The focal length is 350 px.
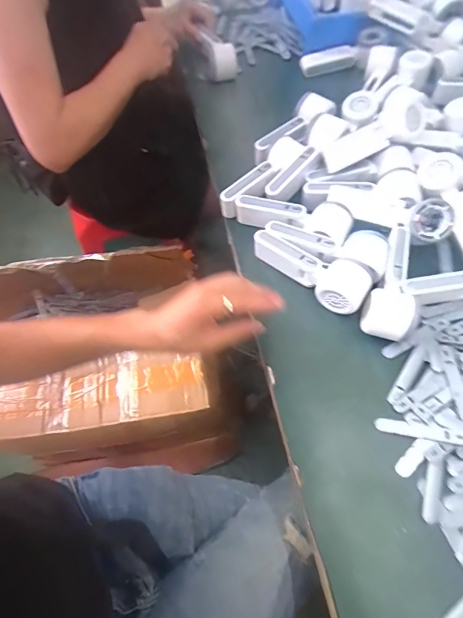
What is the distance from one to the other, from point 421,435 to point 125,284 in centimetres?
66.7

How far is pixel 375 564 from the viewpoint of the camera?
13.12 inches

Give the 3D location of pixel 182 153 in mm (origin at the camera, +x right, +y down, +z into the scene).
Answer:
(-104, -324, 750)

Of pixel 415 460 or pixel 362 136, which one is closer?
pixel 415 460

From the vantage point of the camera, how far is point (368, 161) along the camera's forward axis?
0.549m

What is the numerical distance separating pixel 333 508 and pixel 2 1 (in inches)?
27.79

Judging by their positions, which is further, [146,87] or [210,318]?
[146,87]

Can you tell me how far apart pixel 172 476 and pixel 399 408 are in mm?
338

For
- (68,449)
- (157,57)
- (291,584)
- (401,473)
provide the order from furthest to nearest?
1. (68,449)
2. (157,57)
3. (291,584)
4. (401,473)

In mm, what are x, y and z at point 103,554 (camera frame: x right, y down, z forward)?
(-146, 279, 376)

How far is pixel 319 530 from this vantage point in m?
0.348

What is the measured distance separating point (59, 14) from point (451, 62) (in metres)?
0.686

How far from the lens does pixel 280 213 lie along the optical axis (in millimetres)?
516

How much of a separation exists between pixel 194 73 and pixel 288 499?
0.791 meters

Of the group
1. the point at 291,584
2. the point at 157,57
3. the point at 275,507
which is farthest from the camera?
the point at 157,57

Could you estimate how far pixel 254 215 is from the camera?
531mm

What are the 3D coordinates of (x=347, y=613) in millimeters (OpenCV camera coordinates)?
(111, 294, 317)

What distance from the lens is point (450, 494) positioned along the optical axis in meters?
0.360

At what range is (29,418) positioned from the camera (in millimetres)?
654

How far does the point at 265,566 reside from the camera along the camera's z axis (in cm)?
42.6

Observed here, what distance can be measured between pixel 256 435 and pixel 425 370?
2.093ft

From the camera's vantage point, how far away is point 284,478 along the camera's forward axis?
1.694ft

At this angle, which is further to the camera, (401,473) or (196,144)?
(196,144)
